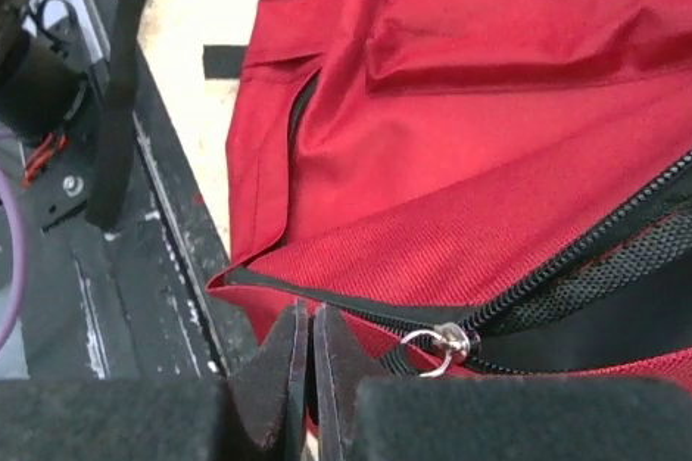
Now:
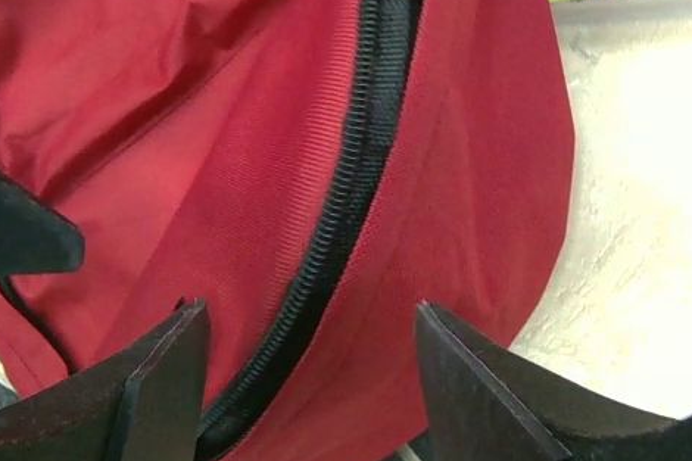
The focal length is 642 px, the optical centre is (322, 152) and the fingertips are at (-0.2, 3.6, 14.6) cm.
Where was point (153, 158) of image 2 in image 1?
[501, 113]
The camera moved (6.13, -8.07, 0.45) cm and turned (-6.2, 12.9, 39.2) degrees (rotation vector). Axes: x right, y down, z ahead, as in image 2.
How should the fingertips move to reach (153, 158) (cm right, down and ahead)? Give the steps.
Same point in image 1: (501, 113)
Lens distortion: small
With the camera's turn undone = (501, 113) rotated by (6.2, -12.9, -39.2) degrees = (278, -7)
Shift in y = -7 − 158 = -165 px
Pixels from centre = -7 − 152 = -159 px
Depth = (focal length × move down − pixels from centre × move ahead) / shift = (642 × (-8.07) − (-159) × 0.45) / (-165) = (-5180.94 − (-71.55)) / (-165) = -5109.39 / (-165) = 31.0 cm
Right of the camera = (x − centre x) × depth / focal length = (153 − 322) × 31.0 / 642 = -8.2 cm
Down from the camera = (y − centre y) × depth / focal length = (158 − 152) × 31.0 / 642 = 0.3 cm
From the fingertips = (right, down, depth) − fingertips = (-8.2, 0.3, 31.0) − (-0.2, 3.6, 14.6) = (-8.0, -3.3, 16.4) cm
Would the fingertips close on that exact spot? no
